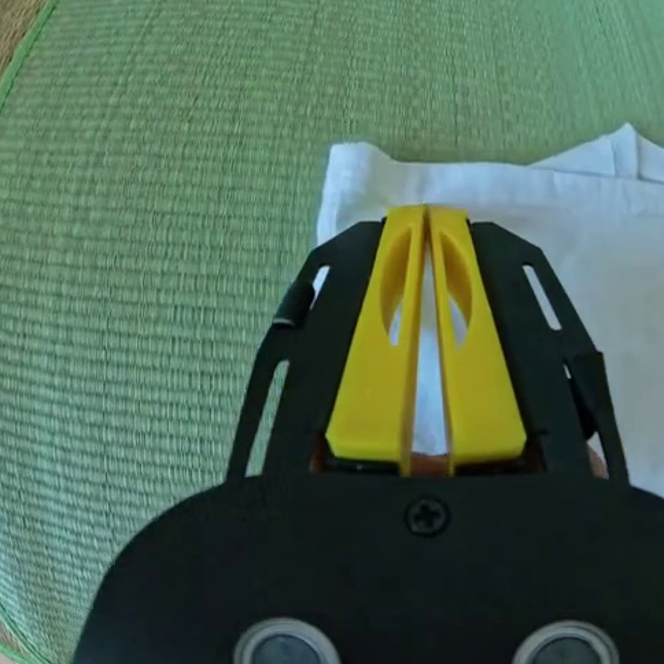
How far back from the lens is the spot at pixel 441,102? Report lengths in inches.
8.8 in
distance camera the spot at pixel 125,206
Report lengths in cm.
21.8 cm
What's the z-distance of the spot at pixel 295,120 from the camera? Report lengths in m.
0.222 m
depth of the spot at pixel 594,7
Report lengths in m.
0.228 m
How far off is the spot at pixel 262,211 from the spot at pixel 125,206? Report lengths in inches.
3.5 in
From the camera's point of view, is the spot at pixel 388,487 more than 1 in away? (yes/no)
yes
